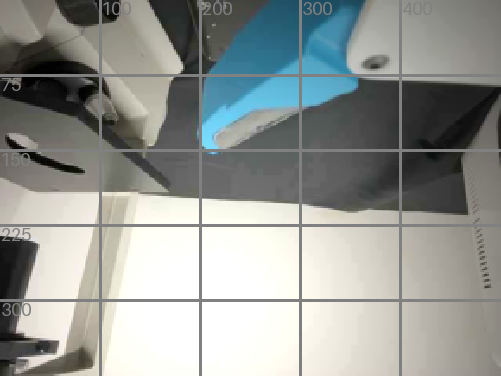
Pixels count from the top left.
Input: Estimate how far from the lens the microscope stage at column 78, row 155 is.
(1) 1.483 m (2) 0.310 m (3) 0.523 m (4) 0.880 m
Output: 2
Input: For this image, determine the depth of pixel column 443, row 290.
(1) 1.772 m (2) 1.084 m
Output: 2
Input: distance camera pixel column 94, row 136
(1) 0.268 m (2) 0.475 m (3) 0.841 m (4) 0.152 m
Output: 1
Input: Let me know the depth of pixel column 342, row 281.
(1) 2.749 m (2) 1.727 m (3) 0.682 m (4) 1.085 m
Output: 4
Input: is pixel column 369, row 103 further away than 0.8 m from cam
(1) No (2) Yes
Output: 1
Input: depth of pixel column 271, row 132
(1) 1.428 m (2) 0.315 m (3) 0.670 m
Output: 3
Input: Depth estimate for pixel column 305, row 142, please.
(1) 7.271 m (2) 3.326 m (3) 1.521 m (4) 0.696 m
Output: 4
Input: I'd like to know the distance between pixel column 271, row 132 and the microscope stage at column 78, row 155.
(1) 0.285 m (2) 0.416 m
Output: 2
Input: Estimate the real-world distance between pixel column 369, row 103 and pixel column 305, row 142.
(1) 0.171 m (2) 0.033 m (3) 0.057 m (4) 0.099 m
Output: 1
